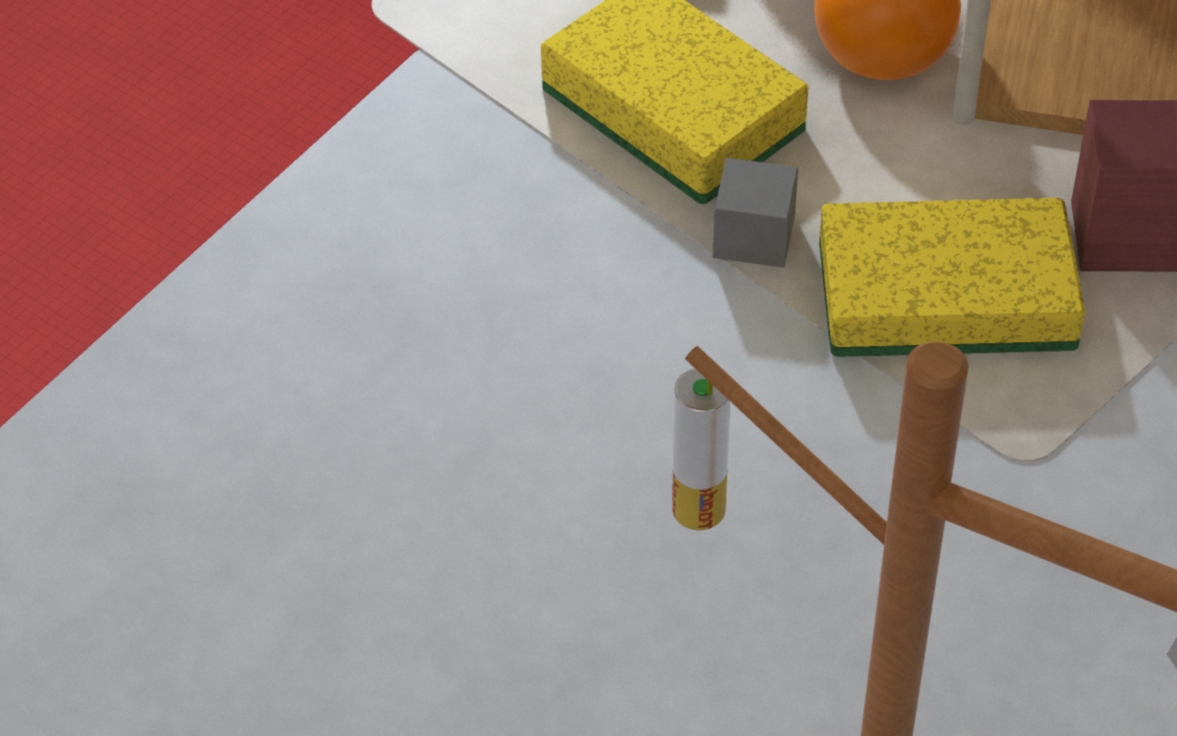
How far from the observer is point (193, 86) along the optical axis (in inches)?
101.31

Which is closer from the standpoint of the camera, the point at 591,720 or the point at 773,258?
the point at 591,720

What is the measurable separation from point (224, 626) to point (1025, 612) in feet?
1.10

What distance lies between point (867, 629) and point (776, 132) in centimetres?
27.5

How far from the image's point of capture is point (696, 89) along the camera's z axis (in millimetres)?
1269

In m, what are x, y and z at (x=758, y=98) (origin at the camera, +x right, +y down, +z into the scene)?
(0.080, -0.127, 1.265)

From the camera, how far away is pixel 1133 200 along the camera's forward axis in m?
1.20

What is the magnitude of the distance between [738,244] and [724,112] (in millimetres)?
69

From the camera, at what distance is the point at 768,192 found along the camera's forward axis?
1.22 meters

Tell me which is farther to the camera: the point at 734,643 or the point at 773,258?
the point at 773,258

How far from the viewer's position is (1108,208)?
1200mm

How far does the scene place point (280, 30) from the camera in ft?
8.60

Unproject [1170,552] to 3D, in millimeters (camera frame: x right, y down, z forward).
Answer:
(247, 78, 1135)

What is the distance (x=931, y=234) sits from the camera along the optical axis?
3.988ft

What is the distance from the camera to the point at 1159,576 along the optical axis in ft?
2.42

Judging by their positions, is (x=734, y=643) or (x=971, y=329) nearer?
(x=734, y=643)

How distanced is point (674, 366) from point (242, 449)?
0.20 m

